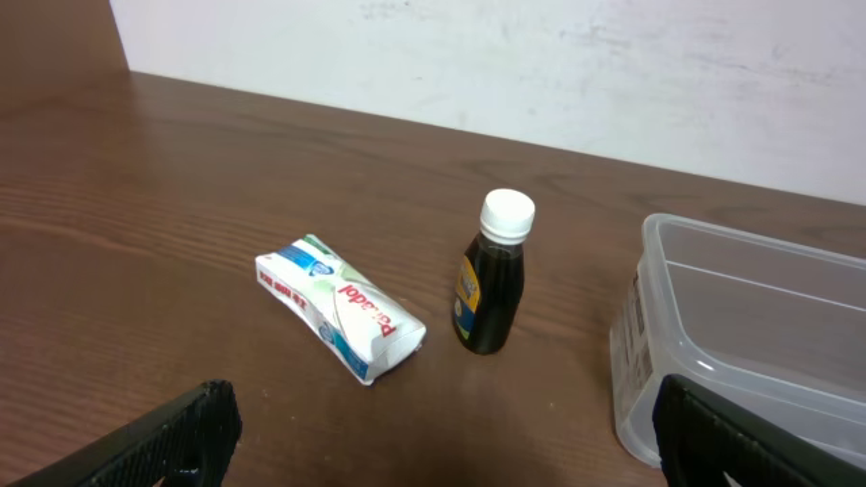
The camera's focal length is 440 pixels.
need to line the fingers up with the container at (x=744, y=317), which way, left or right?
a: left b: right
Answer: b: right
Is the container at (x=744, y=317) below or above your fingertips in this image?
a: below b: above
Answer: b: above
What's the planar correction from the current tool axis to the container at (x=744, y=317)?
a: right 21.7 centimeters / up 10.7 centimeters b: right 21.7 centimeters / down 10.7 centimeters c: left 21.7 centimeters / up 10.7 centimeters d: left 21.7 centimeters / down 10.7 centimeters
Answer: b: right 21.7 centimeters / down 10.7 centimeters
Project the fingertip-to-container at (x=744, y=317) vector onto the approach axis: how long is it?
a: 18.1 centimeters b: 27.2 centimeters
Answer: a: 18.1 centimeters
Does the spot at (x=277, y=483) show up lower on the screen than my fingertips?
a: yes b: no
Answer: a: yes
